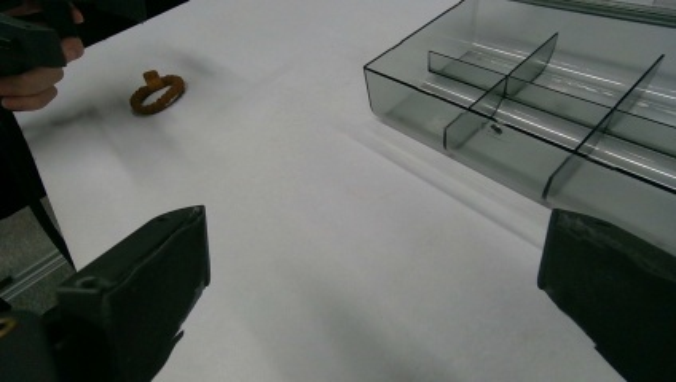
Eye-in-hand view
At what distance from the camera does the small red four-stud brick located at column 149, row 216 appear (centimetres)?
small red four-stud brick not found

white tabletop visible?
yes

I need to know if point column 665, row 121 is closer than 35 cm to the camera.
yes

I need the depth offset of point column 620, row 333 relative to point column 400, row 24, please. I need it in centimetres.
-25.2

